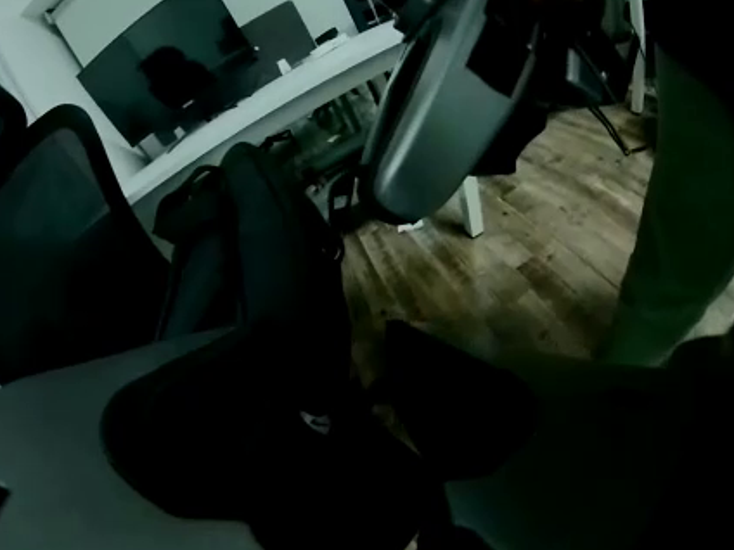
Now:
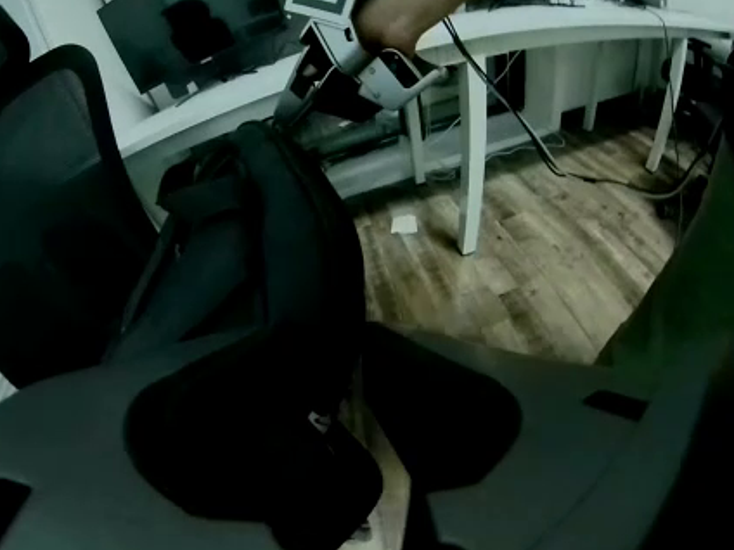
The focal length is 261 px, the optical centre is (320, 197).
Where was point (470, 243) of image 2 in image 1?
[476, 224]
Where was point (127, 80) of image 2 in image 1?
[116, 136]
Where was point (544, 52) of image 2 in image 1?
hidden
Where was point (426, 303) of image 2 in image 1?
[447, 291]
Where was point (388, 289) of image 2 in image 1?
[407, 286]
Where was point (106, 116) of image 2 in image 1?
[108, 167]
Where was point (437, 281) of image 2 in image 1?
[452, 268]
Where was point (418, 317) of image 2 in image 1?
[441, 306]
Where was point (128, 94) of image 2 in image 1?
[120, 148]
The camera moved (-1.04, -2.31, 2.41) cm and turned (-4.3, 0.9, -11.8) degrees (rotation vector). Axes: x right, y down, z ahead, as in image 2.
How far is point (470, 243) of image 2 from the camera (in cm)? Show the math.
Match in image 1: (476, 224)
Lens distortion: too large to triangulate
Depth by eye ≈ 93.6 cm
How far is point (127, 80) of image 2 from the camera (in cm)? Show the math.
Match in image 1: (116, 136)
Lens distortion: too large to triangulate
Depth by eye ≈ 107.8 cm
